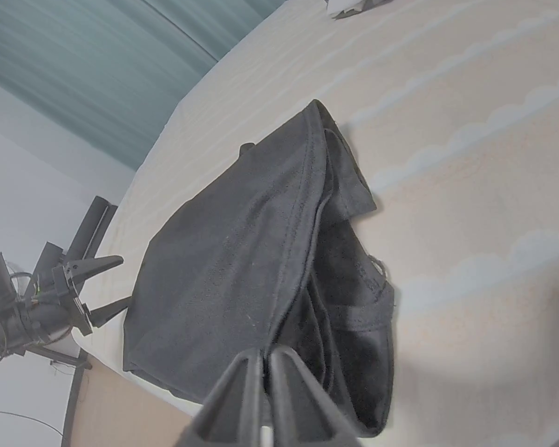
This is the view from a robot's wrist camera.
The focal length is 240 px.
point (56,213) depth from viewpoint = 171.8 centimeters.
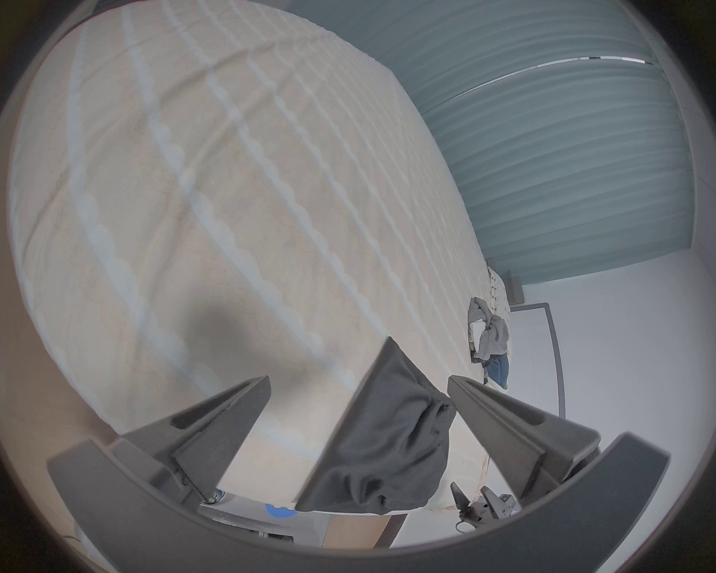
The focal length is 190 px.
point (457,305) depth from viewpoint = 50.2 centimeters.
